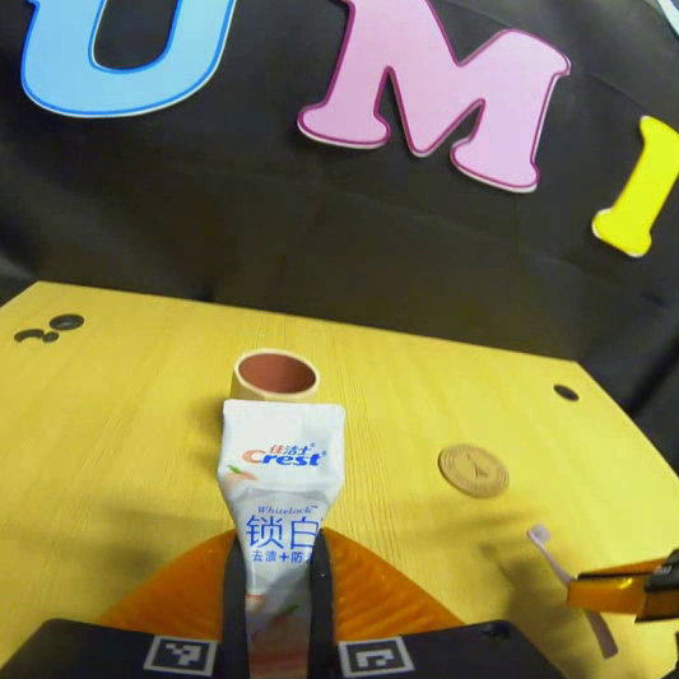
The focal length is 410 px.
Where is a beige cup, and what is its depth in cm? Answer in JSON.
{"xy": [277, 376], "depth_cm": 35.5}
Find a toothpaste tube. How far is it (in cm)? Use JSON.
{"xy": [282, 437], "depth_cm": 14.2}
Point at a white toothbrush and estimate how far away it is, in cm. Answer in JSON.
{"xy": [536, 533], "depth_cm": 29.3}
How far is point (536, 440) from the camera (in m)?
0.485
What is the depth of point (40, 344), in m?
0.500
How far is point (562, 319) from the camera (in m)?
0.631
